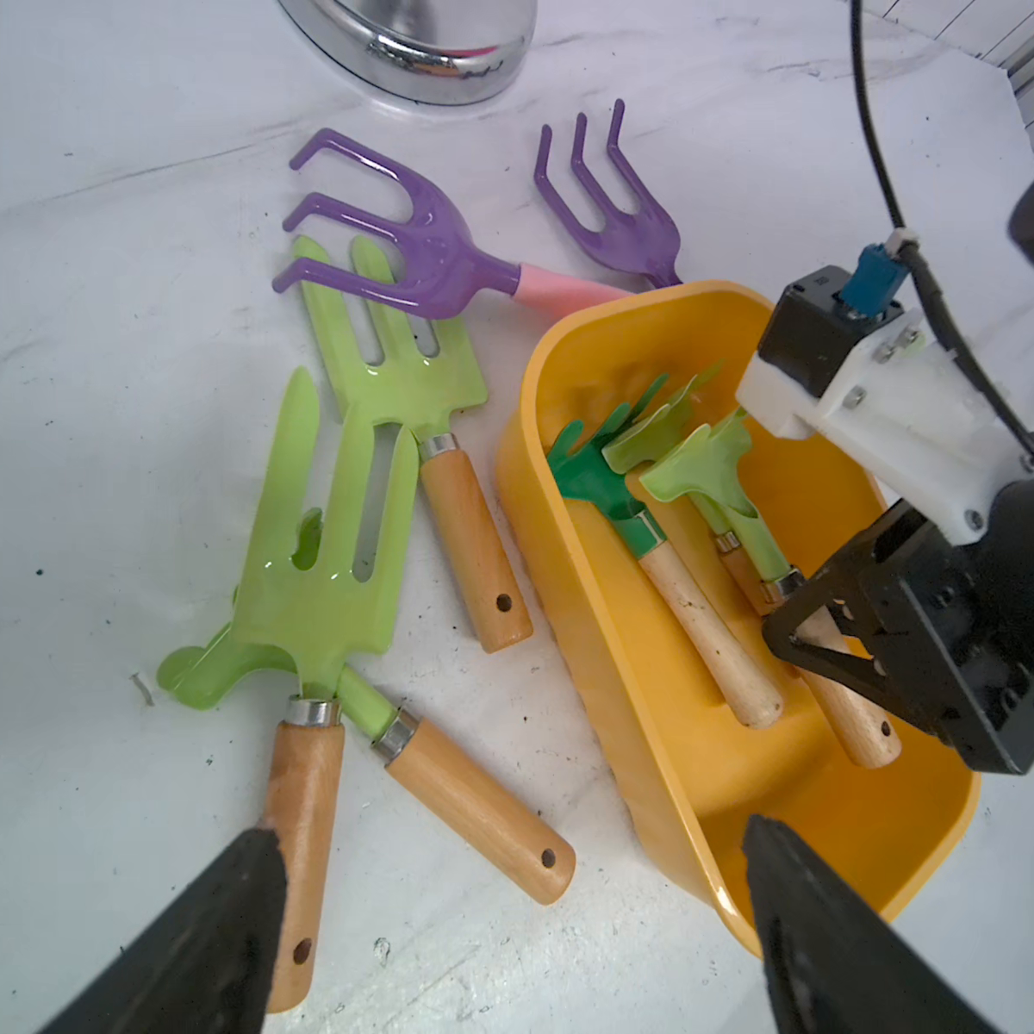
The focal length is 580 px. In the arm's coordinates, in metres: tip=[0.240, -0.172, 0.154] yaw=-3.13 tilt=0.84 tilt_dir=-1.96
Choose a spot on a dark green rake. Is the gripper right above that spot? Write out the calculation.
Dark green rake: at (592, 475)
Going straight down, the gripper lands at: (351, 763)
Gap right in the image ≈ 0.101 m
Gap up in the image ≈ 0.117 m
Image right, in the arm's axes = (cos(yaw), sin(yaw)) = (cos(-3.13), sin(-3.13)) = (-1.000, -0.012)
Image up, in the arm's axes = (-sin(yaw), cos(yaw)) = (0.012, -1.000)
Move = gap right × image right + gap up × image up = 0.101 × (-1.000, -0.012) + 0.117 × (0.012, -1.000) = (-0.100, -0.118) m
Goal = tip + move = (0.240, -0.172) + (-0.100, -0.118) = (0.140, -0.290) m
Distance to move = √((-0.100)² + (-0.118)²) = 0.155 m
Lined up (within 0.02 m)? 0.155 ≥ 0.02, so no
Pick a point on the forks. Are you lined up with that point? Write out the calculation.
Forks: at (324, 538)
Going straight down, the gripper lands at: (351, 763)
Gap right in the image ≈ -0.018 m
Gap up in the image ≈ 0.076 m
Image right, in the arm's axes = (cos(yaw), sin(yaw)) = (cos(-3.13), sin(-3.13)) = (-1.000, -0.012)
Image up, in the arm's axes = (-sin(yaw), cos(yaw)) = (0.012, -1.000)
Move = gap right × image right + gap up × image up = -0.018 × (-1.000, -0.012) + 0.076 × (0.012, -1.000) = (0.019, -0.076) m
Goal = tip + move = (0.240, -0.172) + (0.019, -0.076) = (0.259, -0.248) m
Distance to move = √(0.019² + (-0.076)²) = 0.078 m
Lined up (within 0.02 m)? 0.078 ≥ 0.02, so no
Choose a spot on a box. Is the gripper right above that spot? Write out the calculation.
Box: at (621, 708)
Going straight down, the gripper lands at: (351, 763)
Gap right in the image ≈ 0.086 m
Gap up in the image ≈ 0.019 m
Image right, in the arm's axes = (cos(yaw), sin(yaw)) = (cos(-3.13), sin(-3.13)) = (-1.000, -0.012)
Image up, in the arm's axes = (-sin(yaw), cos(yaw)) = (0.012, -1.000)
Move = gap right × image right + gap up × image up = 0.086 × (-1.000, -0.012) + 0.019 × (0.012, -1.000) = (-0.086, -0.020) m
Goal = tip + move = (0.240, -0.172) + (-0.086, -0.020) = (0.154, -0.192) m
Distance to move = √((-0.086)² + (-0.020)²) = 0.088 m
Lined up (within 0.02 m)? 0.088 ≥ 0.02, so no
